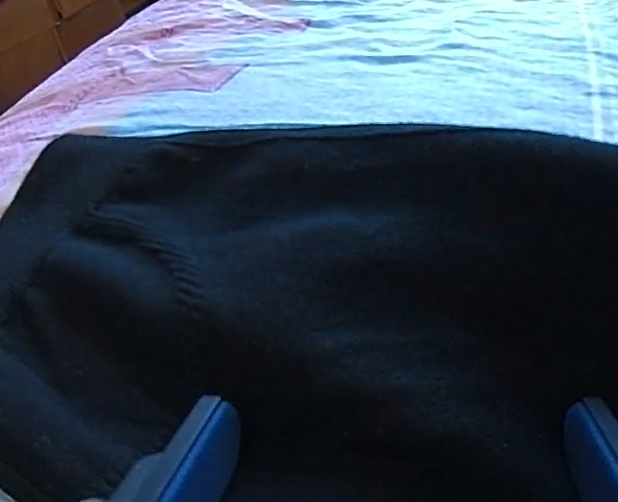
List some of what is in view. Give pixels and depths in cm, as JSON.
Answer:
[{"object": "bed", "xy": [502, 26], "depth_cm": 30.9}]

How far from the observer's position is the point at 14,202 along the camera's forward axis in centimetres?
19.3

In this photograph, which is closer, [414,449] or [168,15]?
[414,449]

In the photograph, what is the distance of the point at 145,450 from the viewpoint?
0.366 ft

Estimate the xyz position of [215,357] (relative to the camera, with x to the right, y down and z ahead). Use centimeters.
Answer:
(-2.3, 2.6, 12.6)

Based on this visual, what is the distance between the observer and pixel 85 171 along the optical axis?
0.190m

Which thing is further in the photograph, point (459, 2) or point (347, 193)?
point (459, 2)

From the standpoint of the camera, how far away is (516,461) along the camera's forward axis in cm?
9.4

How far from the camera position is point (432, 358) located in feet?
0.378

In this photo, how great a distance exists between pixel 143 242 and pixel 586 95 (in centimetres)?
20.0

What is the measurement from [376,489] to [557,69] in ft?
0.767

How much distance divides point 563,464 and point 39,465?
0.119m

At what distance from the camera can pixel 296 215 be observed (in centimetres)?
15.6

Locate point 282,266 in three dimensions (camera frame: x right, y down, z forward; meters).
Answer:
(-0.007, 0.004, 0.142)

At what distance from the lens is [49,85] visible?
42.1 cm

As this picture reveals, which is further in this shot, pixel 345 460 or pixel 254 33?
pixel 254 33

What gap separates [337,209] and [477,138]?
48mm

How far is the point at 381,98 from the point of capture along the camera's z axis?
245mm
